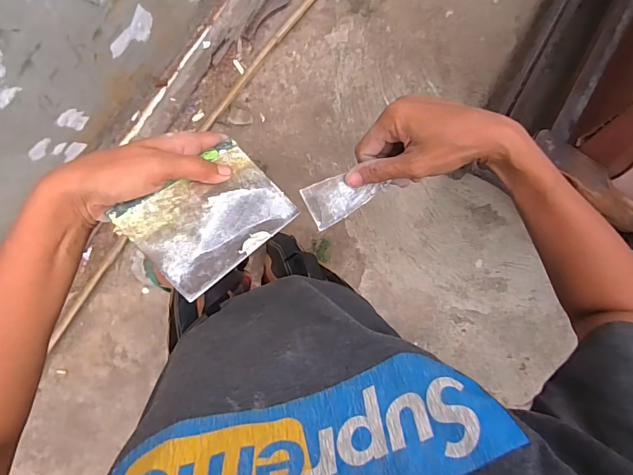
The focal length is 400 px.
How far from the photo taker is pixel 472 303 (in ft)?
4.791

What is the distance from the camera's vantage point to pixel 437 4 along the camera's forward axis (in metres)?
1.419

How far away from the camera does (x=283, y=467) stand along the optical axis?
0.219m

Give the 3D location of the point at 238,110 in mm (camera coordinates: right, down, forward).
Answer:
(-249, -415, 1334)

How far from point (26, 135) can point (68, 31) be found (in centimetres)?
24.6

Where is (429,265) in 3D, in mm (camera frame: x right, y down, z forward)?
(412, 102, 1428)

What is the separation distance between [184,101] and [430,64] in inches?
33.28

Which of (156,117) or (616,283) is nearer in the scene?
(616,283)

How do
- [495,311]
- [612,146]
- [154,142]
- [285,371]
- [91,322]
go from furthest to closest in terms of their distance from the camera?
[495,311]
[91,322]
[612,146]
[154,142]
[285,371]

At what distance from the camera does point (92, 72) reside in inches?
37.44

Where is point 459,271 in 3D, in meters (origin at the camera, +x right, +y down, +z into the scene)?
(0.529, 0.125, 1.443)

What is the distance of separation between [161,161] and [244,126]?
1.092 m

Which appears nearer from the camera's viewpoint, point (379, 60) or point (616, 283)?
point (616, 283)

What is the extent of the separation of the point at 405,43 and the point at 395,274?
81.8 centimetres

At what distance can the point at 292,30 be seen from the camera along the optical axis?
4.378ft

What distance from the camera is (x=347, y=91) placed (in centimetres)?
138.8

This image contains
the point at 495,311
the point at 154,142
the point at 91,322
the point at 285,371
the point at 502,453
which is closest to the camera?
the point at 502,453

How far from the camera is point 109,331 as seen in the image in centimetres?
132.6

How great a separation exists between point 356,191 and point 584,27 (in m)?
1.346

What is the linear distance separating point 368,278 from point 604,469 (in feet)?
4.008

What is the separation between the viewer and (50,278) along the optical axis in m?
0.313

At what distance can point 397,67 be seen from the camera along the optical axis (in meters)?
1.405

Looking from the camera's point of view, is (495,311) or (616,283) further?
(495,311)
